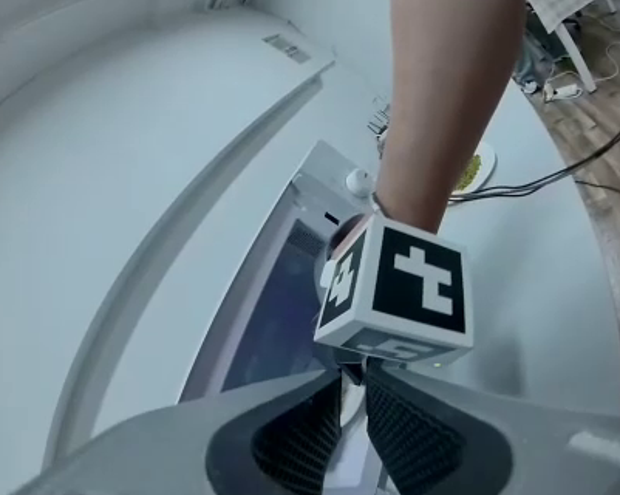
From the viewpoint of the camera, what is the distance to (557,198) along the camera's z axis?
7.59 inches

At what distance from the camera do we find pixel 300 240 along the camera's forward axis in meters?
0.313

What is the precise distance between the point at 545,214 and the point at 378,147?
9.097 ft

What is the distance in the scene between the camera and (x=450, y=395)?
6.5 cm

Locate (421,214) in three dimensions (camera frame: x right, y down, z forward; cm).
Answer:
(8.4, -2.6, 16.5)

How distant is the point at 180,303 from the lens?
1.193m

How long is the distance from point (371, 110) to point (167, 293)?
315.4cm

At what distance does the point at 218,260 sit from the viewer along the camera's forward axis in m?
1.367

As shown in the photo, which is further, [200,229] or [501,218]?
[200,229]

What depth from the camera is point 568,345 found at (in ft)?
0.414

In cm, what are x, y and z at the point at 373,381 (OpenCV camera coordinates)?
(2.8, 6.4, 9.9)

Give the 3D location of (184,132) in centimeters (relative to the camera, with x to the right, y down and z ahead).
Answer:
(-83.4, -73.9, 141.0)

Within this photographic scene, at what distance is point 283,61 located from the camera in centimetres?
224.3

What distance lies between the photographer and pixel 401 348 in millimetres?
110

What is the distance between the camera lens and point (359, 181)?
32.4cm

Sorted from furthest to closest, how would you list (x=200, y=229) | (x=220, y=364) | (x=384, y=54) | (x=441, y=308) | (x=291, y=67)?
(x=384, y=54) > (x=291, y=67) > (x=200, y=229) > (x=220, y=364) > (x=441, y=308)

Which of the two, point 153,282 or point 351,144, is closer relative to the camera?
point 153,282

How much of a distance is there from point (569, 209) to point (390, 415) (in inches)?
12.22

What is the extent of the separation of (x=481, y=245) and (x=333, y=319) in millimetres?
287

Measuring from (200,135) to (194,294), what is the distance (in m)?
1.009

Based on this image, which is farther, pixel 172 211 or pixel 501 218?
pixel 172 211

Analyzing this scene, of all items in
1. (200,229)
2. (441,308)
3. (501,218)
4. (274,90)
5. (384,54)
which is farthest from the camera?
(384,54)

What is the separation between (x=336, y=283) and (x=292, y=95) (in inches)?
103.64
